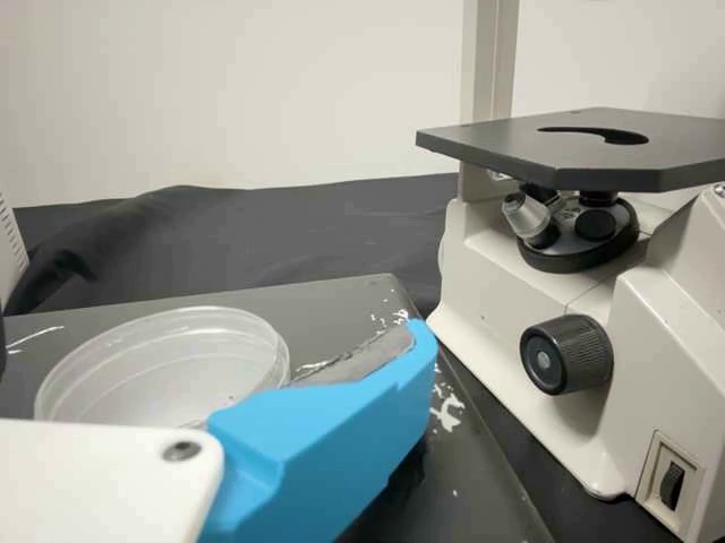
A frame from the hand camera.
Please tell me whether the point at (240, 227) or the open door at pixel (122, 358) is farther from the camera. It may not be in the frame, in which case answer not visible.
not visible
Where along the depth axis is the point at (152, 151), counting from the camera? Measure in metres.
1.070
Locate a black slab with one point. It may not be in the frame, in which case answer not visible.
(341, 299)
